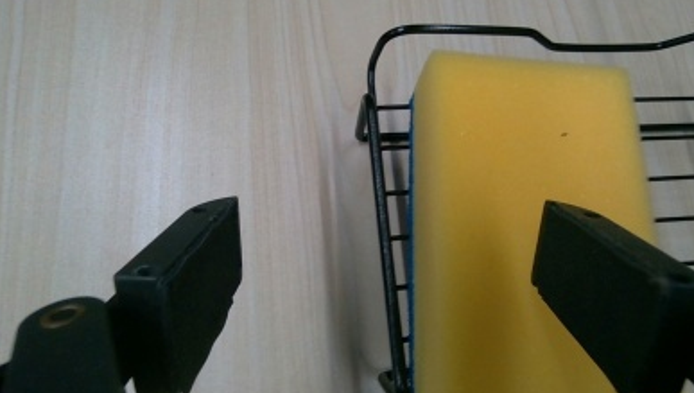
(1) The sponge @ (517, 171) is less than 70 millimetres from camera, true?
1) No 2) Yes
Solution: 1
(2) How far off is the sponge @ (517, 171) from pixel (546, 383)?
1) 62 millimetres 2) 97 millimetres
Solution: 1
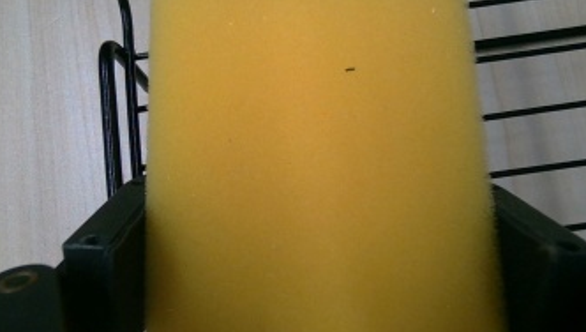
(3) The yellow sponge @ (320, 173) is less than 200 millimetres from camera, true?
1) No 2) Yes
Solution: 2
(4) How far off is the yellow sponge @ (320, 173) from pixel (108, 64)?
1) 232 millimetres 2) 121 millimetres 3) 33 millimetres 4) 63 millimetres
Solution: 4
